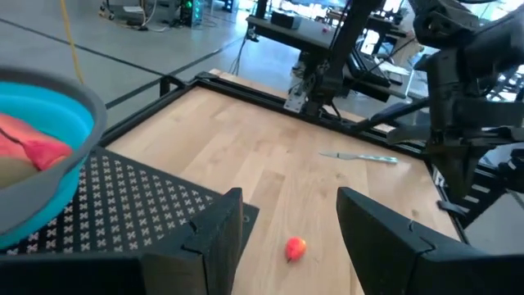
how far sideways is the blue bowl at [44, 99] from the tool tip
Reply in plain English.

Laterally, the blue bowl lies away from the gripper tips by 229 millimetres left.

up/down in my cam frame to face the blue bowl
Reply in plain English.

Per the wrist feed, pointing the jaws at the blue bowl needs a move up.

Approach-axis distance from fingertips to the blue bowl, please. Reply in plain English.

The approach-axis offset between the TCP and the blue bowl is 165 millimetres.

